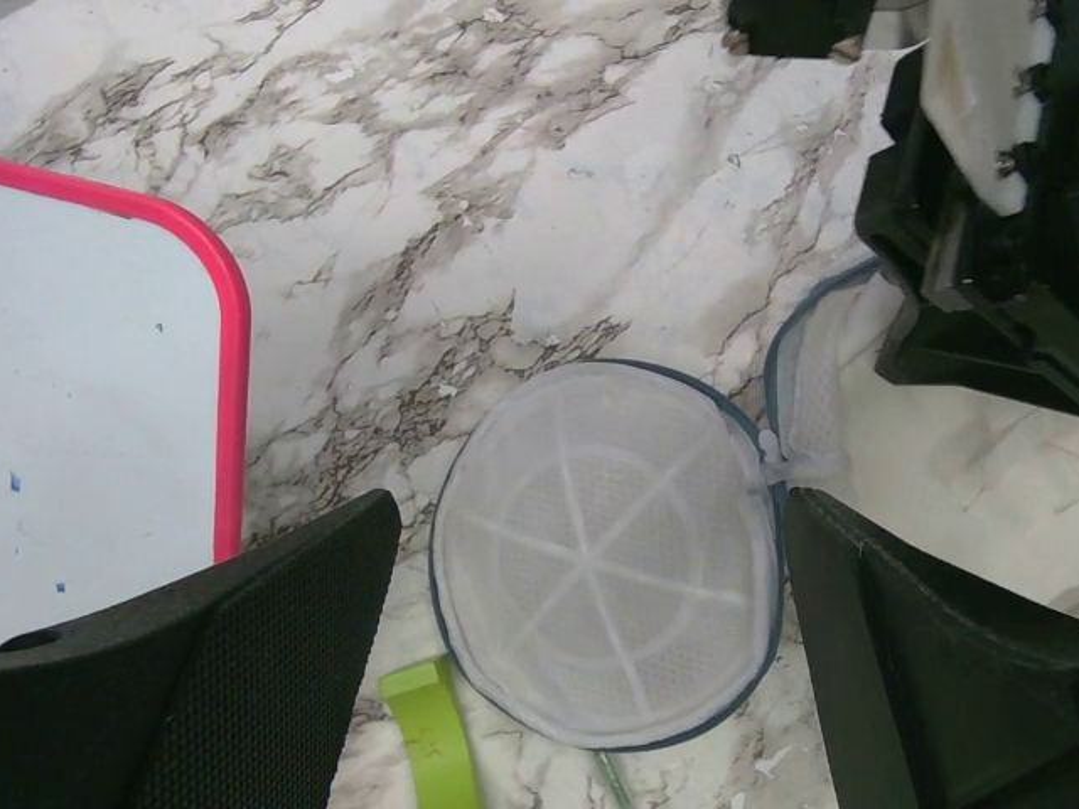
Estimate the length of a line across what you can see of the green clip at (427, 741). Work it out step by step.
Physical size ≈ 2.5 cm
Edges: (407, 746), (465, 732)
Size in the image = √((465 - 407)² + (746 - 732)²) = 60 px
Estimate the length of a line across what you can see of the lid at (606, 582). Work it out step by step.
Physical size ≈ 16.0 cm
Edges: (606, 363), (606, 749)
Size in the image = 749 - 363 = 386 px
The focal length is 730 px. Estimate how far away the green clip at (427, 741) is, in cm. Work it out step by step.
Depth = focal length × physical size / size in the image = 730 × 2.5 / 60 = 30.4 cm
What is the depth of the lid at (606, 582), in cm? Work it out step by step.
Depth = focal length × physical size / size in the image = 730 × 16.0 / 386 = 30.3 cm
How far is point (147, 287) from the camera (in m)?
0.179
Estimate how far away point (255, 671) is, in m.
0.091
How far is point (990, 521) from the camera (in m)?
0.274
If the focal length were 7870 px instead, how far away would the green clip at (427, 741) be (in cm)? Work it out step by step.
Depth = focal length × physical size / size in the image = 7870 × 2.5 / 60 = 327.9 cm
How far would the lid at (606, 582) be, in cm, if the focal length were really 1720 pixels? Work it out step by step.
Depth = focal length × physical size / size in the image = 1720 × 16.0 / 386 = 71.3 cm
